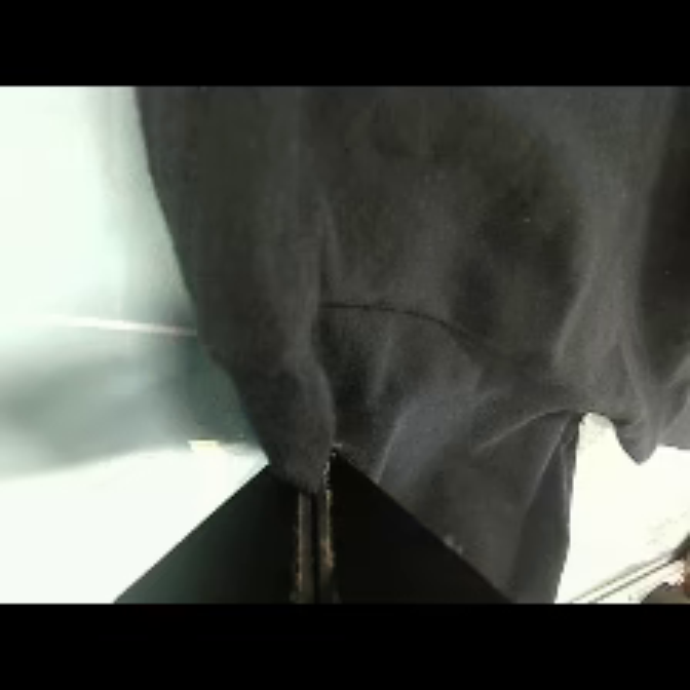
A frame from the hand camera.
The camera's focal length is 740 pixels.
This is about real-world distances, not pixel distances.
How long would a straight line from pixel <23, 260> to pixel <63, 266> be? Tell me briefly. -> 0.006 m
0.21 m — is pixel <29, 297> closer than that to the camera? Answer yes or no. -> Yes.
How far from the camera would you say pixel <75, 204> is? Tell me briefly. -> 0.105 m, roughly.
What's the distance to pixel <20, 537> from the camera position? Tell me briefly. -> Estimated at 0.137 m.
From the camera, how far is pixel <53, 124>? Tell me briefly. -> Its depth is about 0.097 m.
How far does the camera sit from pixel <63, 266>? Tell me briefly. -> About 0.109 m from the camera.
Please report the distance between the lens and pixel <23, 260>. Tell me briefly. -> About 0.105 m.
